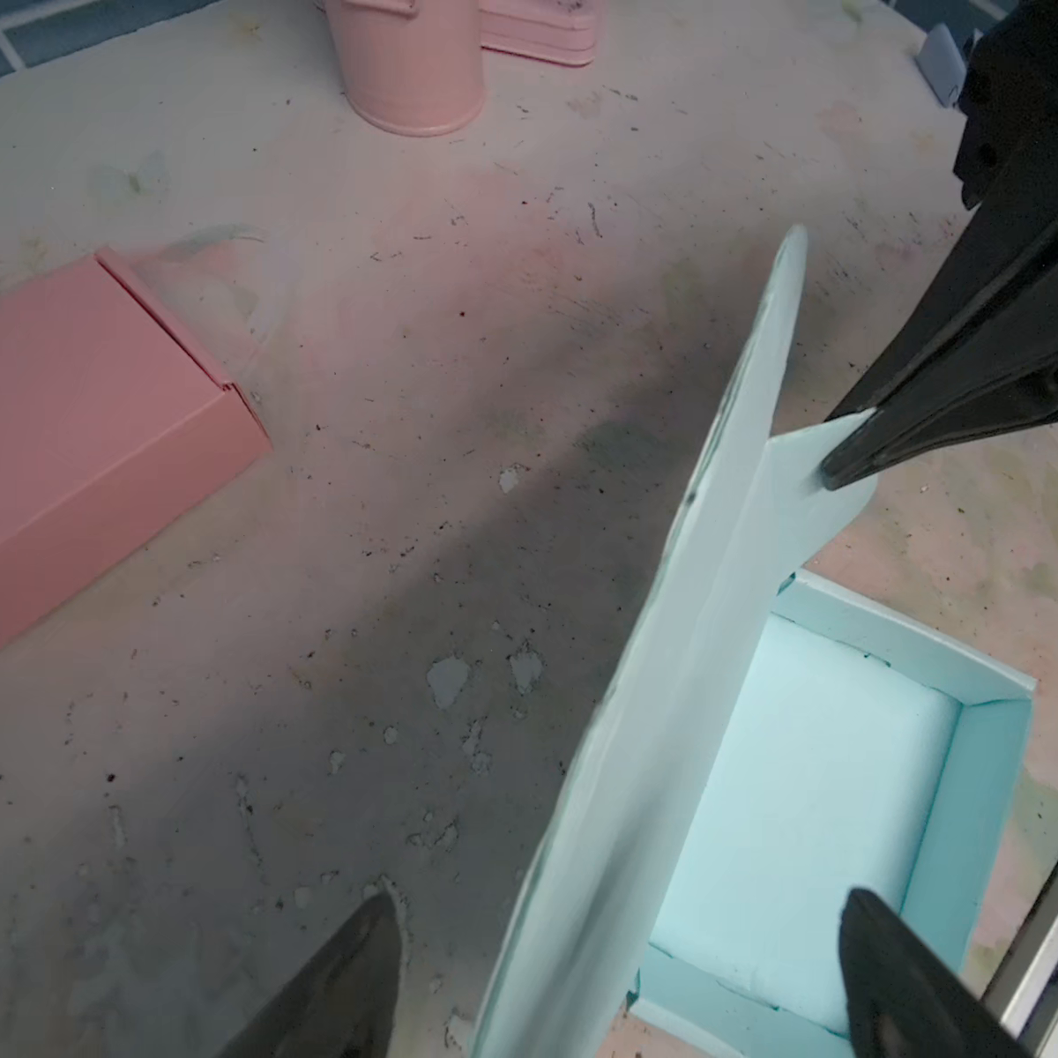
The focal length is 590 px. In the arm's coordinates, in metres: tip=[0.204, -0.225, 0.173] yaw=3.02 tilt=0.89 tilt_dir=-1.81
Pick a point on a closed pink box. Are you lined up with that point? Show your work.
Closed pink box: at (19, 459)
Where the gripper would land, going straight down: (550, 881)
Offset right in the picture ~ -0.221 m
Offset up in the picture ~ 0.147 m
Picture right, in the arm's axes = (cos(yaw), sin(yaw)) = (cos(3.02), sin(3.02)) = (-0.993, 0.121)
Picture up, in the arm's axes = (-sin(yaw), cos(yaw)) = (-0.121, -0.993)
Move = offset right * picture right + offset up * picture up = -0.221 * (-0.993, 0.121) + 0.147 * (-0.121, -0.993) = (0.202, -0.173) m
New position = tip + move = (0.204, -0.225) + (0.202, -0.173) = (0.406, -0.398) m
Distance to move = sqrt(0.202**2 + (-0.173)**2) = 0.266 m
Lined up (within 0.02 m)? 0.266 >= 0.02, so no
